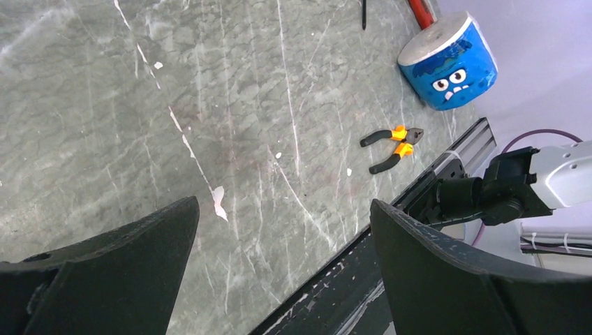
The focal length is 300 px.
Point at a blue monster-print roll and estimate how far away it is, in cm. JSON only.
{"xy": [447, 62], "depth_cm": 42.1}
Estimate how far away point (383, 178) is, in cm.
42.6
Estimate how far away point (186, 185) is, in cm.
26.6
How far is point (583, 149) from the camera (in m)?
0.332
